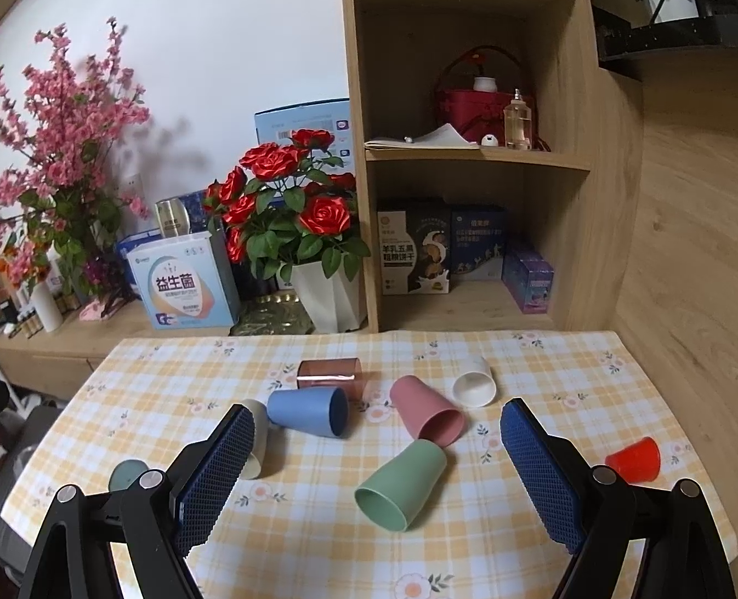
1. Could you check if the spot at pixel <145, 386> is closer to the camera than 38 cm?
No
2. Checking: how far is the spot at pixel <218, 203> from the spot at pixel <145, 386>? (Unit: centimetres)
Approx. 42.0 cm
3. Which is nearer in depth, the spot at pixel <218, 203> or the spot at pixel <266, 147>?
The spot at pixel <266, 147>
4. Which one is closer up, the spot at pixel <538, 586> or the spot at pixel <315, 183>?
The spot at pixel <538, 586>
5. What's the z-distance of the spot at pixel <157, 279> from the camera? (Unit: centimetres)
Approx. 75.5 cm
6. What's the distance from my viewpoint to the spot at pixel <475, 442>? (Unit: centimetres)
Approx. 43.0 cm
